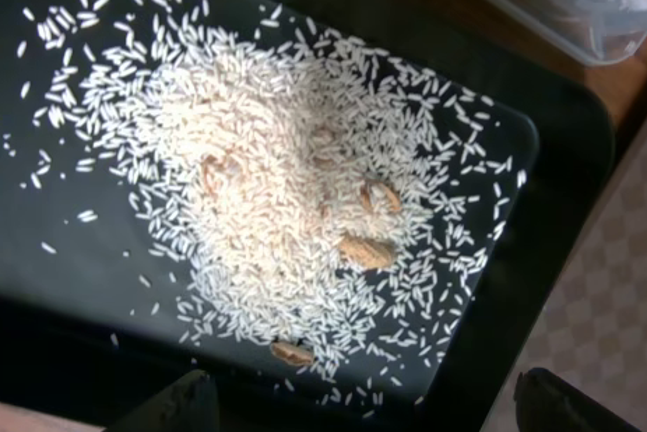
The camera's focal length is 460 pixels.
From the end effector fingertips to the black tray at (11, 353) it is 168 mm.
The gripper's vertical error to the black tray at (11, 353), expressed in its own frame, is 52 mm down.
